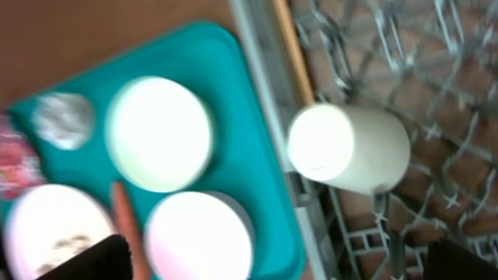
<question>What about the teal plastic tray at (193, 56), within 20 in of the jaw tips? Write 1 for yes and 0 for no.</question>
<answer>1</answer>
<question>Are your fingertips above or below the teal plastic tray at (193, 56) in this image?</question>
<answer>below</answer>
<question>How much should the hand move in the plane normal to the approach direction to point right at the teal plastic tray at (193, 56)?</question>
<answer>left: 3.8 in, down: 1.2 in</answer>
